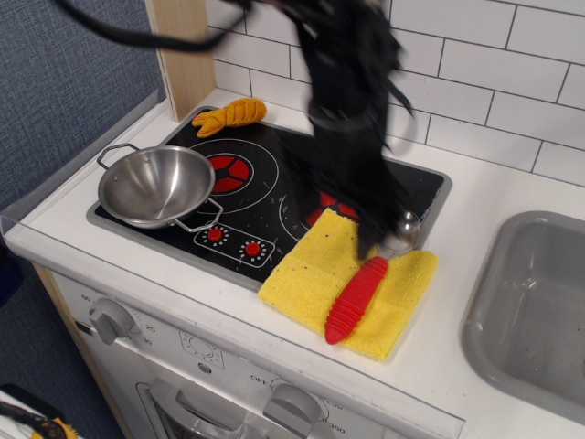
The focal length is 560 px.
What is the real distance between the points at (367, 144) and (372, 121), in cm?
1.7
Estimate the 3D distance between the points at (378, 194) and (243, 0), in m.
0.162
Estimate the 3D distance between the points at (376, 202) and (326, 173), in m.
0.036
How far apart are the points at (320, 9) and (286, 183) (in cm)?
16.0
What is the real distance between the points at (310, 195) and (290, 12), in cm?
17.0
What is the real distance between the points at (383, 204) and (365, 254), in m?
0.045
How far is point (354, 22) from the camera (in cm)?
26.2
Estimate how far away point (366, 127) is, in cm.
33.8
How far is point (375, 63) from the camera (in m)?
0.295
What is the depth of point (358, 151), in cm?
34.4
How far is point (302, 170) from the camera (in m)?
0.383
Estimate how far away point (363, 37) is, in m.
0.276
